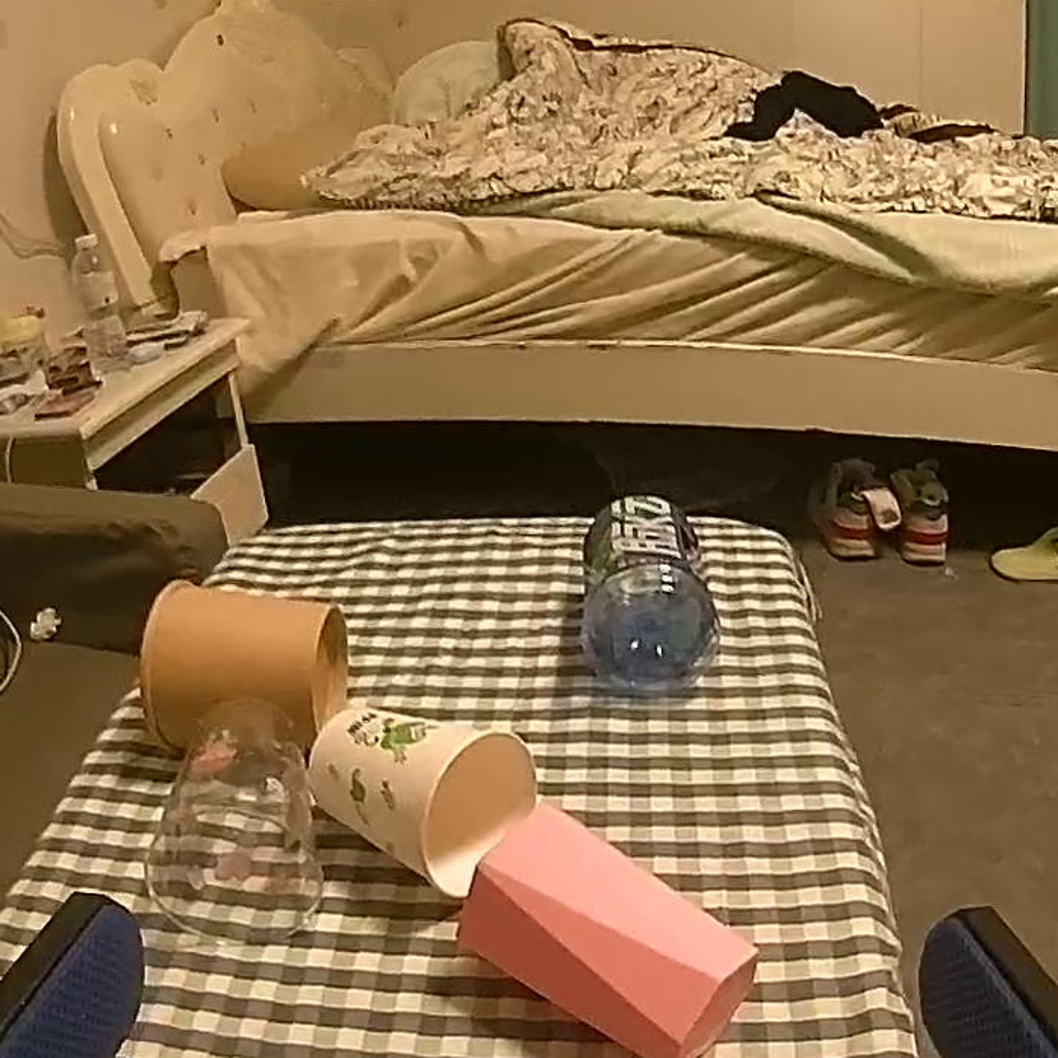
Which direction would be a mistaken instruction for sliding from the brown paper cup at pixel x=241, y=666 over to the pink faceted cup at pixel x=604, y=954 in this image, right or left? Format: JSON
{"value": "left"}
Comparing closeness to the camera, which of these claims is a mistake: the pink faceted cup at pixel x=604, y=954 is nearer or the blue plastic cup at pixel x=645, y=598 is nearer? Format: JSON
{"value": "the blue plastic cup is nearer"}
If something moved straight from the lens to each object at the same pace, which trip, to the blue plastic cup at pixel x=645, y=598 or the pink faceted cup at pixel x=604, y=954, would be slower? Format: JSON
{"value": "the blue plastic cup"}
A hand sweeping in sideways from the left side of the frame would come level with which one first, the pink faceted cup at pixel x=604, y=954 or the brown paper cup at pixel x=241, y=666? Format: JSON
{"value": "the brown paper cup"}
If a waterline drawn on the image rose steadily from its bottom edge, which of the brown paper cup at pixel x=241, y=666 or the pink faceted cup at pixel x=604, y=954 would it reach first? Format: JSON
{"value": "the pink faceted cup"}
